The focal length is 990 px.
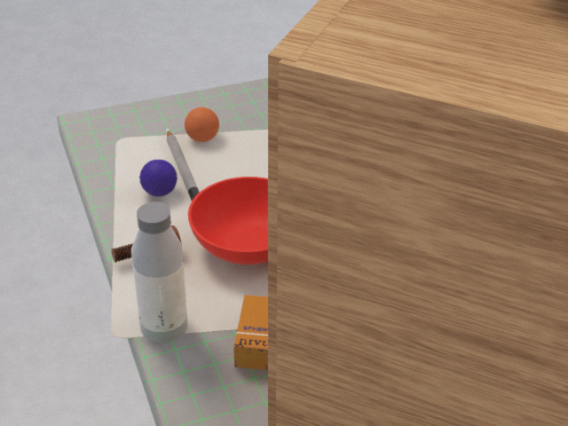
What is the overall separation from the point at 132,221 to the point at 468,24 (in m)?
0.67

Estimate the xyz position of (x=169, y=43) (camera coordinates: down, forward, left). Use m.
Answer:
(-0.492, 2.872, 0.332)

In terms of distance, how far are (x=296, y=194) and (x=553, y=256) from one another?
0.431ft

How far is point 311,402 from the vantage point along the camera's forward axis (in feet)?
1.98

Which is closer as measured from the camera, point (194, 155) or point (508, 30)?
point (508, 30)

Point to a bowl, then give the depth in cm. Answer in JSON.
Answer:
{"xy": [232, 219], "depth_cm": 109.5}

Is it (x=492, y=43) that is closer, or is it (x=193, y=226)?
(x=492, y=43)

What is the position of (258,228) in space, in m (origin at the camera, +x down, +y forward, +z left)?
(0.017, 1.088, 0.028)

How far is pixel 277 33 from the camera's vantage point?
292.4cm

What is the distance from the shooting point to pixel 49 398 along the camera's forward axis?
6.020 feet

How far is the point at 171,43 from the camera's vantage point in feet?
9.42

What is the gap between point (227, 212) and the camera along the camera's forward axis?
109.5 centimetres

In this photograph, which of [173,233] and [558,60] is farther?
[173,233]

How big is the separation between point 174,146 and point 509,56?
758 millimetres

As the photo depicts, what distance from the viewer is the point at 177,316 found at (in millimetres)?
945

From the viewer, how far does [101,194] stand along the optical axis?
114.0 cm

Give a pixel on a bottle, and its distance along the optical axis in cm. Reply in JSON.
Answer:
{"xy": [159, 275], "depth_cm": 90.4}

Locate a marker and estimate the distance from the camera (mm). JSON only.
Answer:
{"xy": [182, 165], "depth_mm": 1163}

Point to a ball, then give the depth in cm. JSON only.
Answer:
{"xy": [201, 124], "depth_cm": 119.3}

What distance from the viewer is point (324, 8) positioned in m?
0.51

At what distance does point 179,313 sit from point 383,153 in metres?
0.51
